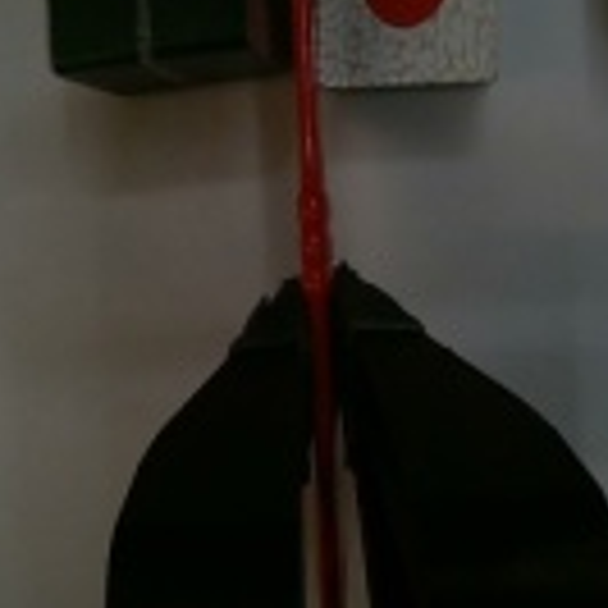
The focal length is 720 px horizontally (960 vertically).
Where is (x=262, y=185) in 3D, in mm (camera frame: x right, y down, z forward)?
(-10, -21, 165)

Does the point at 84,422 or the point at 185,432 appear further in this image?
the point at 84,422

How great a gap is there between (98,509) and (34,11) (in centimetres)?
9.4

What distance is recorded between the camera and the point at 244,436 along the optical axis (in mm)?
89

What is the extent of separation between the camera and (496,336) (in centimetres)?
15.9

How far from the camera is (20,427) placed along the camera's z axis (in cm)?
18.3

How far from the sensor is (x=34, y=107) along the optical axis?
173 mm

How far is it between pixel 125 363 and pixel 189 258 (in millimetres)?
26

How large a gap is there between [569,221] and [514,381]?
0.029 metres

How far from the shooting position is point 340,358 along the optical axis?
0.116 meters

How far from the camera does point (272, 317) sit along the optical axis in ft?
0.395

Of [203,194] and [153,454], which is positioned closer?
[153,454]

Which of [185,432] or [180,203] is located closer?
[185,432]

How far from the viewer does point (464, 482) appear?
7.9 cm

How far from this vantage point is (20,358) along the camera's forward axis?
18.1 cm

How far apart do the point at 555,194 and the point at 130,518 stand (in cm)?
11.2

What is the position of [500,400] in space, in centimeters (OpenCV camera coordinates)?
(2.5, 0.9, 9.3)

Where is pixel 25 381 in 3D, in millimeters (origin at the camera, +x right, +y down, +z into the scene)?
(-71, 15, 181)

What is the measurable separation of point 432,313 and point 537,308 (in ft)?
0.074

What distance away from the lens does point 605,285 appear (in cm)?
15.4

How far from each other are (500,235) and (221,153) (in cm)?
6.5
